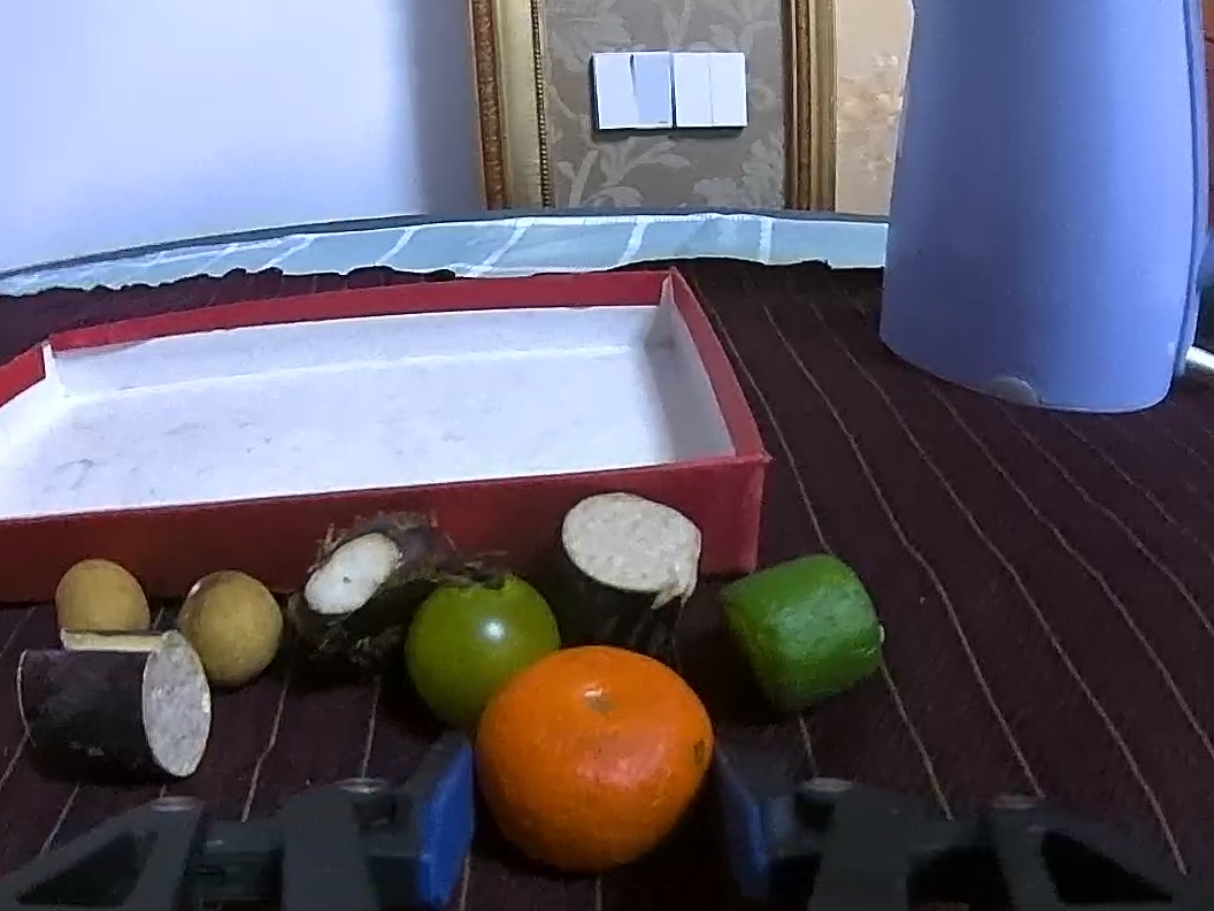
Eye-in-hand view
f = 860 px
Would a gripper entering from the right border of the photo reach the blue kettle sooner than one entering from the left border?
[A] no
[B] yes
B
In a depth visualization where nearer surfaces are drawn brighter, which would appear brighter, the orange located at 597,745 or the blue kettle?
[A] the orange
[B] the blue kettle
A
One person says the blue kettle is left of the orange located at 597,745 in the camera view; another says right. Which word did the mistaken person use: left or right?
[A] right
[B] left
B
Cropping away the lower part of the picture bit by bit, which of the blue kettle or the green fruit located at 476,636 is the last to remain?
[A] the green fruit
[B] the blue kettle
B
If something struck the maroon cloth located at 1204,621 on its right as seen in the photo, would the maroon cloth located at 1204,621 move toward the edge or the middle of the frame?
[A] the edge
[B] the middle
B
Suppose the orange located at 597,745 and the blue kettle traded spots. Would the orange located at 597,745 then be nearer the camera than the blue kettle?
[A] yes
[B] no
B
